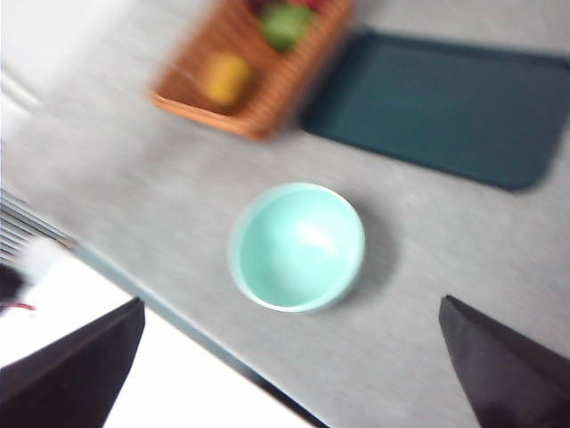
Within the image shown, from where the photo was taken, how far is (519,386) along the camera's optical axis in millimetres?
86

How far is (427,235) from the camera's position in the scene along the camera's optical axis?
0.371 m

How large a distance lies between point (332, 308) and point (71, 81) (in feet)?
2.103

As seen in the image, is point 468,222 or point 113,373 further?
point 468,222

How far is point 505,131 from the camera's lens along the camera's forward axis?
0.388 metres

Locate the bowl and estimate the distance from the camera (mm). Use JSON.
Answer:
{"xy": [299, 250], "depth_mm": 399}

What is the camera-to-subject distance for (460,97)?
16.72 inches

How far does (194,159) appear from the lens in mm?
522

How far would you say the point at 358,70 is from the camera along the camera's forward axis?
492 millimetres

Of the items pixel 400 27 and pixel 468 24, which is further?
pixel 400 27

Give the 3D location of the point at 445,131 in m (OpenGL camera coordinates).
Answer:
(0.156, 0.083, -0.411)

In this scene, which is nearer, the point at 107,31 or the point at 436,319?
the point at 436,319

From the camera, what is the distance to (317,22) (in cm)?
46.6

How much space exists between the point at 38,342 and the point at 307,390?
1.075 ft

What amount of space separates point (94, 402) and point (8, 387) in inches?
1.05

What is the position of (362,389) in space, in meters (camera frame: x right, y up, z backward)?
(0.057, -0.143, -0.328)

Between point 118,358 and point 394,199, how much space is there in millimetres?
332

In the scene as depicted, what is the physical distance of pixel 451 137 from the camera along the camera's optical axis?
40.5cm
